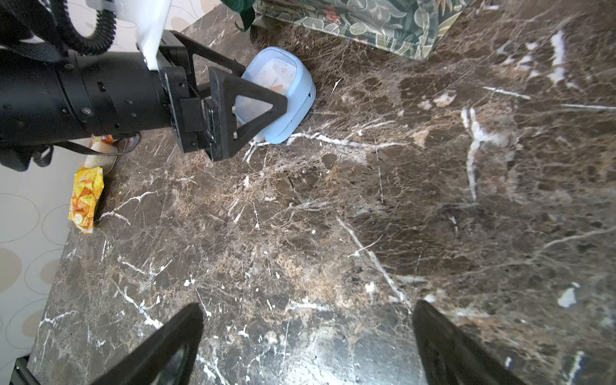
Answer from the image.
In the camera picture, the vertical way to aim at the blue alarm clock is up.
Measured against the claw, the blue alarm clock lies left.
